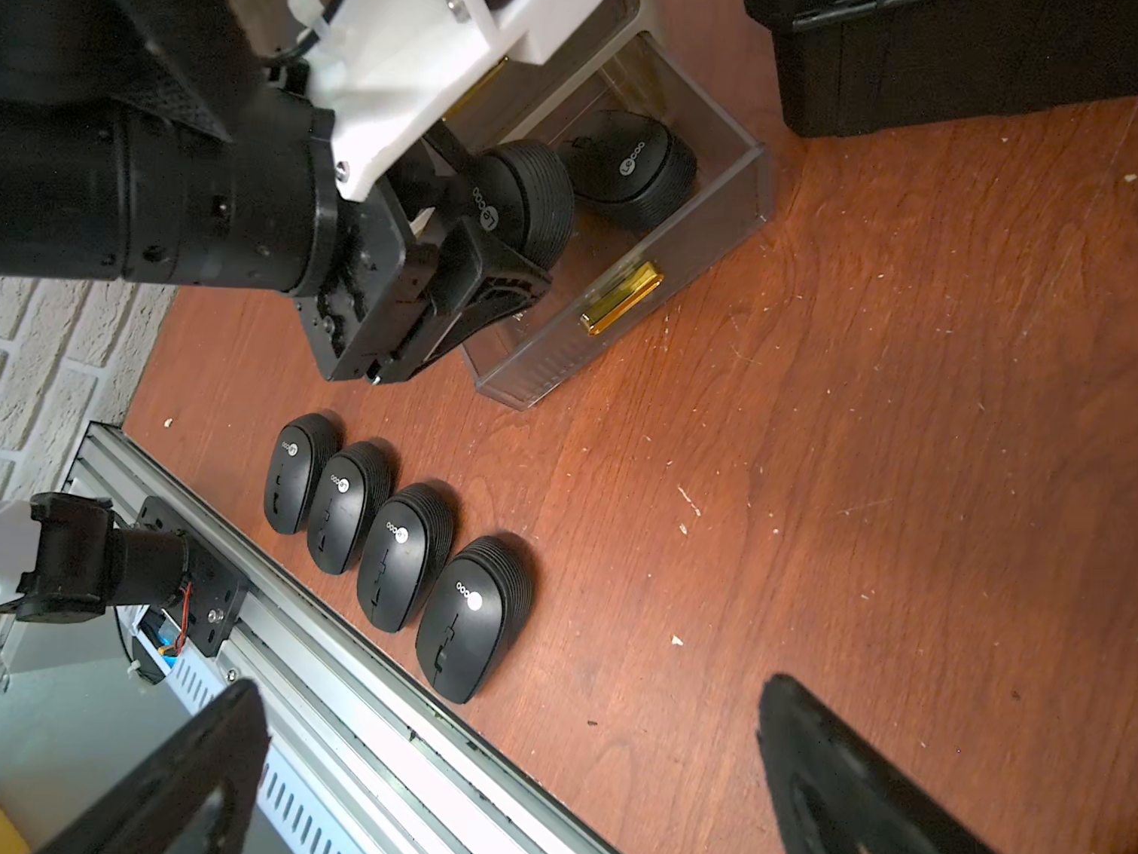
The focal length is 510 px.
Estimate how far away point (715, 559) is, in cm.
27.7
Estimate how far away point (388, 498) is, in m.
0.388
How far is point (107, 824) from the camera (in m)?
0.064
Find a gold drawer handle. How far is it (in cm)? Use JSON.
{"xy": [642, 282], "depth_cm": 28.0}
